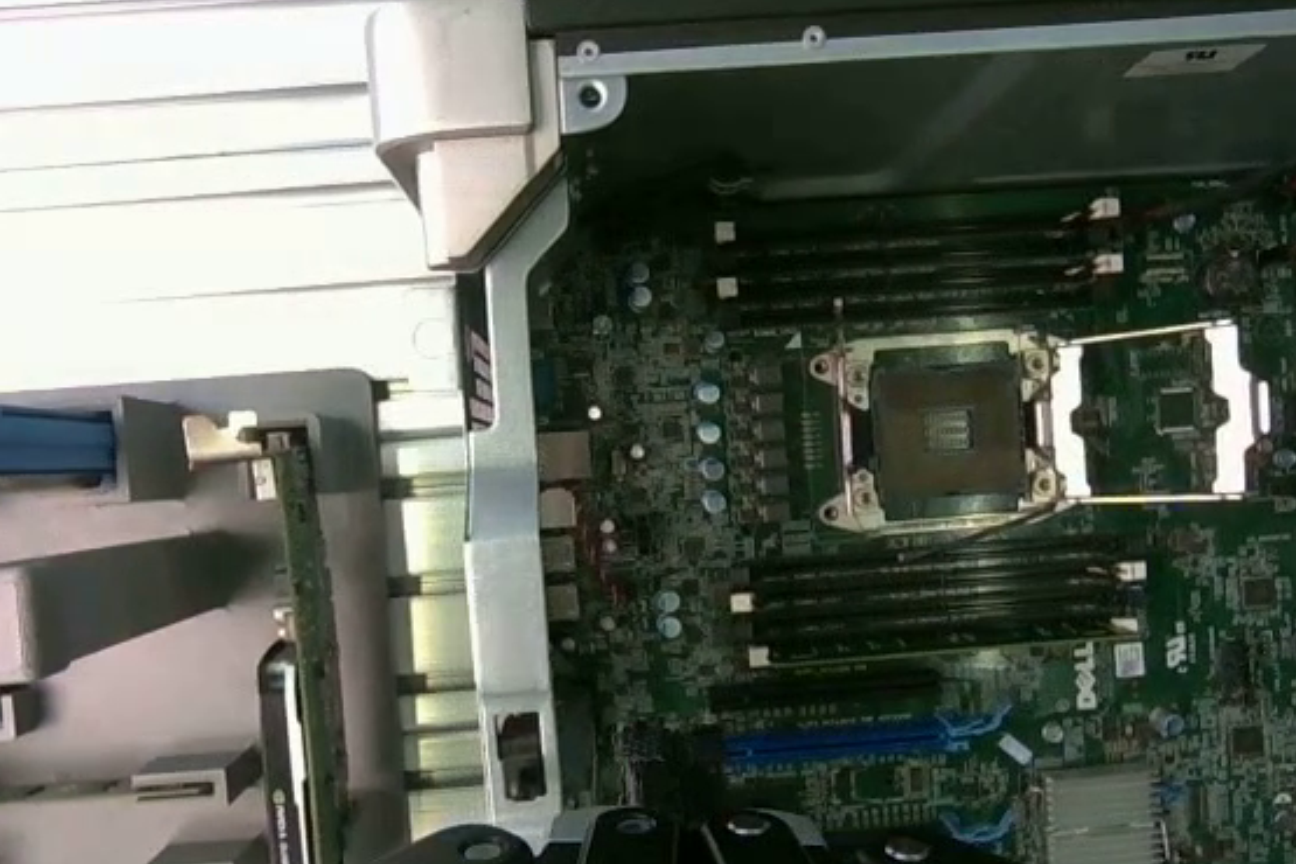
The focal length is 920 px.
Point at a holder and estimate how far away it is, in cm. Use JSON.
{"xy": [180, 591], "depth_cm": 32.6}
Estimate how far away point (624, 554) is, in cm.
34.9
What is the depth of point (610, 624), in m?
0.342
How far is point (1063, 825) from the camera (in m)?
0.353
